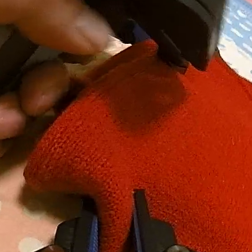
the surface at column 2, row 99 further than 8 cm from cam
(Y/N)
Y
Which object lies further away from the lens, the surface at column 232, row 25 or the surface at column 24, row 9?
The surface at column 232, row 25
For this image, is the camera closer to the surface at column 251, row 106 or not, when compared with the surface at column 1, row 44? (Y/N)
N
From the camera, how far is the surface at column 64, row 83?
About 11.6 cm
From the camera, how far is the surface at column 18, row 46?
About 9.7 cm
